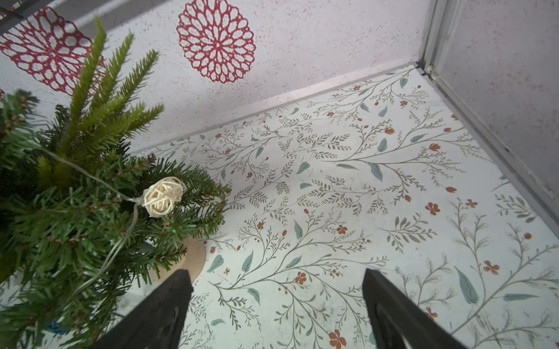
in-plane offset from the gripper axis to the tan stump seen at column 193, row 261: Left: 14.1 cm, then down: 18.1 cm.
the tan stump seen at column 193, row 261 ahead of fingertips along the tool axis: 16.3 cm.
